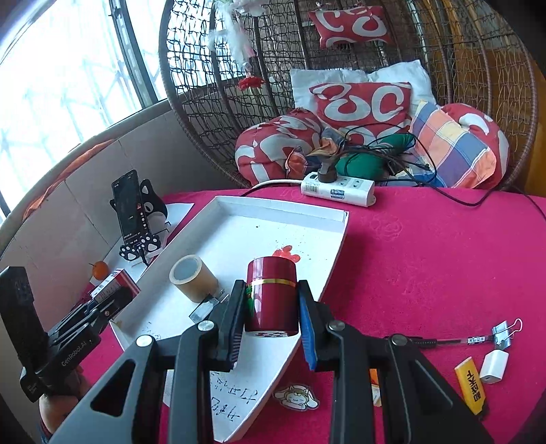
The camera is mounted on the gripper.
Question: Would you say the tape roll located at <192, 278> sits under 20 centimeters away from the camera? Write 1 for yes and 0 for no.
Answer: 0

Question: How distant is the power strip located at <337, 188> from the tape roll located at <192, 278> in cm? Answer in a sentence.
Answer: In the real scene, the tape roll located at <192, 278> and the power strip located at <337, 188> are separated by 25.8 centimeters, point to point.

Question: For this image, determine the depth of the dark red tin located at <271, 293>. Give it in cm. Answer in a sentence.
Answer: Seen from the camera, the dark red tin located at <271, 293> lies at a depth of 9.9 centimeters.

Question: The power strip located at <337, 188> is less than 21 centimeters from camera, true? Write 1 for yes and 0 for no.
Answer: 0

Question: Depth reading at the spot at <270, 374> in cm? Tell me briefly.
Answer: The scene depth at the spot at <270, 374> is 17.9 centimeters.

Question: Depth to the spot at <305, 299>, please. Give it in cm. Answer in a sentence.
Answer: From where the picture was taken, the spot at <305, 299> is about 9.6 centimeters away.

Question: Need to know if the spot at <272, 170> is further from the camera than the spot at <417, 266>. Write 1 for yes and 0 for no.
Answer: 1

